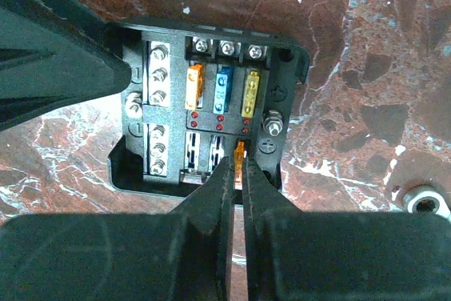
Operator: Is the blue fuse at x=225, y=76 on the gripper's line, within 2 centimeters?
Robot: No.
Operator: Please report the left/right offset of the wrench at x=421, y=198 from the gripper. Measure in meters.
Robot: 0.112 meters right.
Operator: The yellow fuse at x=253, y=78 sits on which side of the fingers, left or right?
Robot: Right.
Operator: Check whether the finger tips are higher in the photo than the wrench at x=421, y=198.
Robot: Yes.
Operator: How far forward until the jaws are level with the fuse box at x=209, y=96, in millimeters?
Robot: 20 millimeters.
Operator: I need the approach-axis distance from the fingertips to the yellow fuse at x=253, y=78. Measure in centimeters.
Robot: 2.0 centimeters.
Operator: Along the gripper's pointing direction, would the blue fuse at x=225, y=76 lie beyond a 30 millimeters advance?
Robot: No.
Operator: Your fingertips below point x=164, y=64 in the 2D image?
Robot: Yes.
